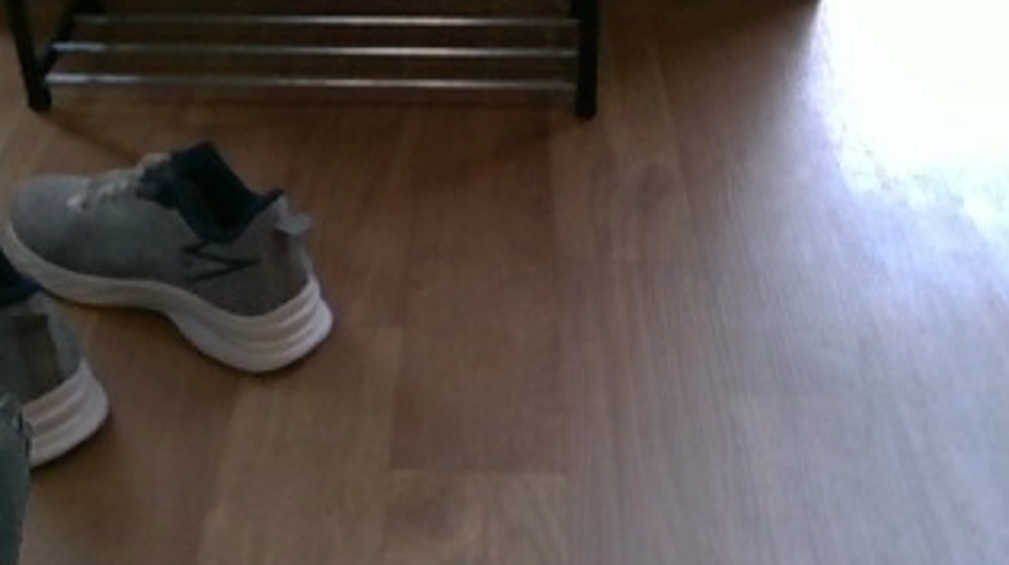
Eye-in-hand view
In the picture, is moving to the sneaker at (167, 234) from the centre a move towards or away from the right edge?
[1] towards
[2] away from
2
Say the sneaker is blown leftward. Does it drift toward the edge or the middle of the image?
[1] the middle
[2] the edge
2
